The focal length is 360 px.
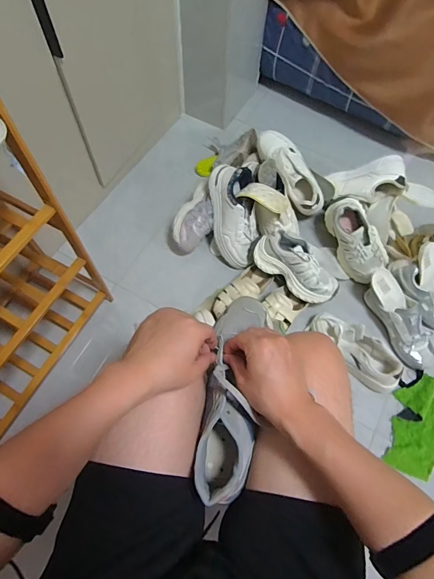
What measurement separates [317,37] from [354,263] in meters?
0.764

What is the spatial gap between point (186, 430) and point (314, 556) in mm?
200

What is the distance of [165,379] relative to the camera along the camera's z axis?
40.6cm

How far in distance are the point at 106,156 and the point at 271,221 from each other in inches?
21.78

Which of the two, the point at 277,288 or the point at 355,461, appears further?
the point at 277,288

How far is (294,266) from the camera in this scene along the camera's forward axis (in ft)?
3.245

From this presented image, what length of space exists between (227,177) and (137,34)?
18.80 inches

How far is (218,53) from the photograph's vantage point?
116.6cm

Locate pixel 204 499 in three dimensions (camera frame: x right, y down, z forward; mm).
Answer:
(-16, 251, 435)

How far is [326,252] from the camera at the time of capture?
1129 millimetres

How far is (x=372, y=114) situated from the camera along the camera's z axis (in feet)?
4.277

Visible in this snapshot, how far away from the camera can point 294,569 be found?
1.347ft

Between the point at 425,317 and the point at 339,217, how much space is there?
37.6 centimetres

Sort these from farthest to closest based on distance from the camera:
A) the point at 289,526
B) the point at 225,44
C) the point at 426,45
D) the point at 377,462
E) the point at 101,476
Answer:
the point at 225,44, the point at 426,45, the point at 101,476, the point at 289,526, the point at 377,462

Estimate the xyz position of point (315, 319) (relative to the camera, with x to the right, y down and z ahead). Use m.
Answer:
(0.278, 0.085, 1.031)

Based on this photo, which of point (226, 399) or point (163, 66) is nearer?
point (226, 399)

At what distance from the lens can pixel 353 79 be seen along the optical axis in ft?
3.997

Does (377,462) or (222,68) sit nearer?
(377,462)

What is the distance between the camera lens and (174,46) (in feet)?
3.846

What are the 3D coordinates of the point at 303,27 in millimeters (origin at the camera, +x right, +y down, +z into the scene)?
(286, -864, 1191)

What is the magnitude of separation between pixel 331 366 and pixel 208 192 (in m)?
0.721

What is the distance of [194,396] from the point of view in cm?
49.9

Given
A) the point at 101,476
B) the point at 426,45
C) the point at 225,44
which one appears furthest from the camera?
the point at 225,44
